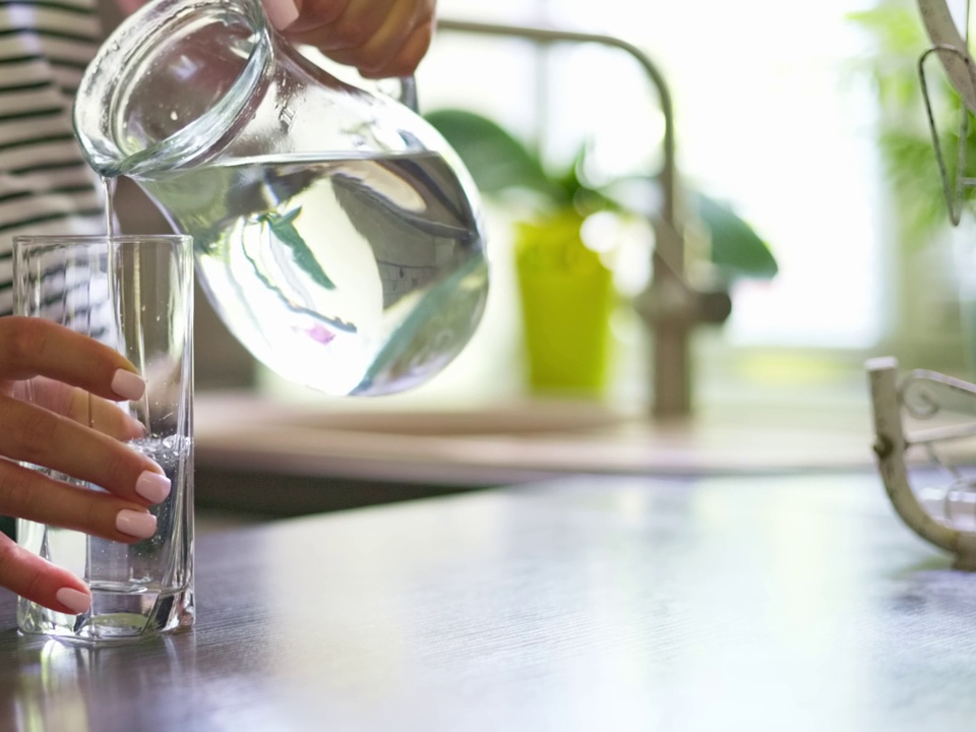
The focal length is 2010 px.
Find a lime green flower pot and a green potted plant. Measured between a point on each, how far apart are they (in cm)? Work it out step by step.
Lime green flower pot: pixel (563, 306), depth ≈ 164.2 cm
Green potted plant: pixel (563, 253), depth ≈ 162.4 cm
Gap across the image ≈ 4.3 cm
Depth gap = 164.2 - 162.4 = 1.8 cm
Total distance = √(gap across the image² + depth gap²) = √(4.3² + 1.8²) = 4.7 cm
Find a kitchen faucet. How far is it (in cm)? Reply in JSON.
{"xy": [669, 239], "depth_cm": 144.2}
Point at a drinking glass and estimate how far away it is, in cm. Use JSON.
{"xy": [158, 346], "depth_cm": 72.9}
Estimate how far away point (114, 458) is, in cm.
71.2
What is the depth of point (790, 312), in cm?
186.6
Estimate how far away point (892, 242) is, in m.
1.761
